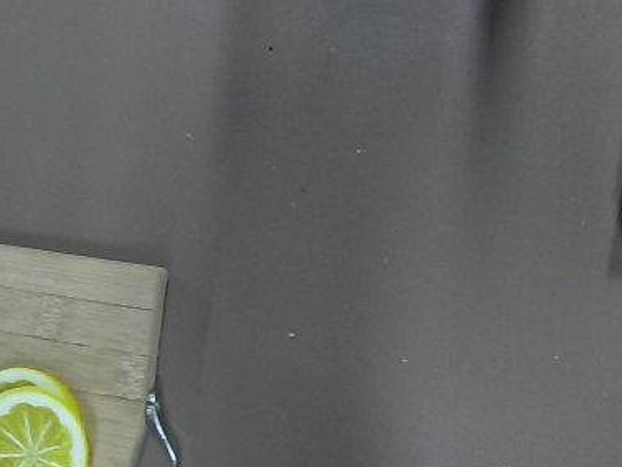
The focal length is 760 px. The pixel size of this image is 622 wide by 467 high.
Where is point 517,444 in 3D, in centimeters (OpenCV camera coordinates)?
(9.6, 9.9, 36.4)

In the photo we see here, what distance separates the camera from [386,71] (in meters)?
0.375

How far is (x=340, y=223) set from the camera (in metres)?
0.375

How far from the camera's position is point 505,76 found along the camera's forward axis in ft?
1.211

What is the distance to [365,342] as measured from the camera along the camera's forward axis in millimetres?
372

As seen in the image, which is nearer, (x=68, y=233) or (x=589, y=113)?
(x=589, y=113)

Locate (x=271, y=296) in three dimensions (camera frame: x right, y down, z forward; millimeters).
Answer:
(-20, 31, 378)

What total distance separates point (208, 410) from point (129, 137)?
0.144m

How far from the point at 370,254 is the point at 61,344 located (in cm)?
15.8

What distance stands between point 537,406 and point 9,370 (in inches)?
9.96

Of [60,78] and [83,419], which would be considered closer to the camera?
[83,419]

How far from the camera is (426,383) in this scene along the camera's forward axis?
0.369 m

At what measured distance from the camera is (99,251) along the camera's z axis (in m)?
0.387

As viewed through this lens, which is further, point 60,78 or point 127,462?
point 60,78

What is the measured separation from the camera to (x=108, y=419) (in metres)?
0.366

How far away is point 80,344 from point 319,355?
0.118 metres

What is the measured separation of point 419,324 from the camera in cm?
37.0

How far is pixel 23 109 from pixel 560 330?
0.291 meters

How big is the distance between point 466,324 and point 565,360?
1.87 inches

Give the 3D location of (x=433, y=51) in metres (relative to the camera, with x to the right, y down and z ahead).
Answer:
(0.059, -0.088, 0.373)

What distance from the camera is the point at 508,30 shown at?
0.370m
